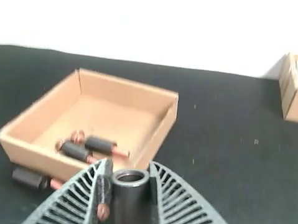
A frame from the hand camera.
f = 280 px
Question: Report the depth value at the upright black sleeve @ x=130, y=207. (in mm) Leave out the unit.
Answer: 124

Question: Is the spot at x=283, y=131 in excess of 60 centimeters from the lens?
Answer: No.

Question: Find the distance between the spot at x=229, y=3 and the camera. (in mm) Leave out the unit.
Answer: 449

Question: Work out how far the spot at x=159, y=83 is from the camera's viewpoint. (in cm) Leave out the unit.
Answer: 48.4

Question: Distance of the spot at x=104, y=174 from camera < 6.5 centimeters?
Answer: No.

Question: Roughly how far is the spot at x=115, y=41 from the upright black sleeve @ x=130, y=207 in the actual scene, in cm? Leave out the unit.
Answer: 44.7

